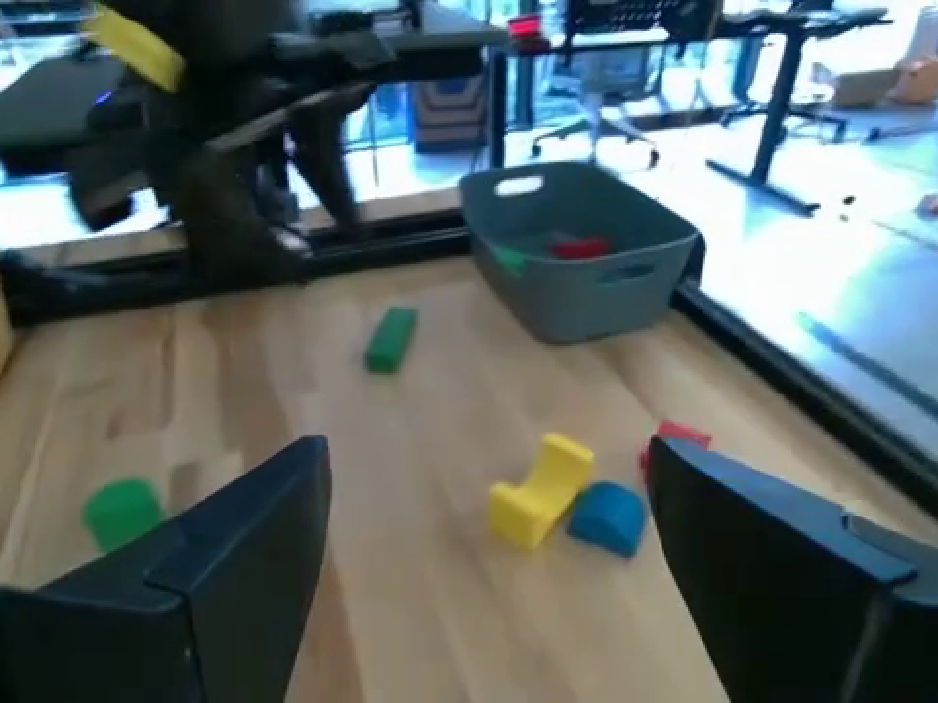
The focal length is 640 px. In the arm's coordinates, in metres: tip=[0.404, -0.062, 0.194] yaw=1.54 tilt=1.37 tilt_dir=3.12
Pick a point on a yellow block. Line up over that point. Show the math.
Yellow block: pixel (530, 504)
Where the gripper would land: below the picture
Gap right in the picture ≈ 0.033 m
Gap up in the picture ≈ 0.154 m
Picture right, in the arm's axes = (cos(yaw), sin(yaw)) = (cos(1.54), sin(1.54)) = (0.031, 1.000)
Picture up, in the arm's axes = (-sin(yaw), cos(yaw)) = (-1.000, 0.031)
Move = gap right × picture right + gap up × picture up = 0.033 × (0.031, 1.000) + 0.154 × (-1.000, 0.031) = (-0.153, 0.038) m
Target = tip + move = (0.404, -0.062) + (-0.153, 0.038) = (0.251, -0.024) m
Length of the move = √((-0.153)² + 0.038²) = 0.158 m
Lined up before the move (within 0.02 m)? 0.158 ≥ 0.02, so no
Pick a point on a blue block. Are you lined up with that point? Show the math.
Blue block: pixel (608, 508)
Where the gripper would land: below the picture
Gap right in the picture ≈ 0.075 m
Gap up in the picture ≈ 0.159 m
Picture right, in the arm's axes = (cos(yaw), sin(yaw)) = (cos(1.54), sin(1.54)) = (0.031, 1.000)
Picture up, in the arm's axes = (-sin(yaw), cos(yaw)) = (-1.000, 0.031)
Move = gap right × picture right + gap up × picture up = 0.075 × (0.031, 1.000) + 0.159 × (-1.000, 0.031) = (-0.157, 0.080) m
Target = tip + move = (0.404, -0.062) + (-0.157, 0.080) = (0.247, 0.018) m
Length of the move = √((-0.157)² + 0.080²) = 0.176 m
Lined up (within 0.02 m)? 0.176 ≥ 0.02, so no
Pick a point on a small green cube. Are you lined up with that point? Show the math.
Small green cube: pixel (122, 508)
Where the gripper would land: below the picture
Gap right in the picture ≈ -0.180 m
Gap up in the picture ≈ 0.156 m
Picture right, in the arm's axes = (cos(yaw), sin(yaw)) = (cos(1.54), sin(1.54)) = (0.031, 1.000)
Picture up, in the arm's axes = (-sin(yaw), cos(yaw)) = (-1.000, 0.031)
Move = gap right × picture right + gap up × picture up = -0.180 × (0.031, 1.000) + 0.156 × (-1.000, 0.031) = (-0.162, -0.175) m
Target = tip + move = (0.404, -0.062) + (-0.162, -0.175) = (0.242, -0.237) m
Length of the move = √((-0.162)² + (-0.175)²) = 0.238 m
Lined up (within 0.02 m)? 0.238 ≥ 0.02, so no
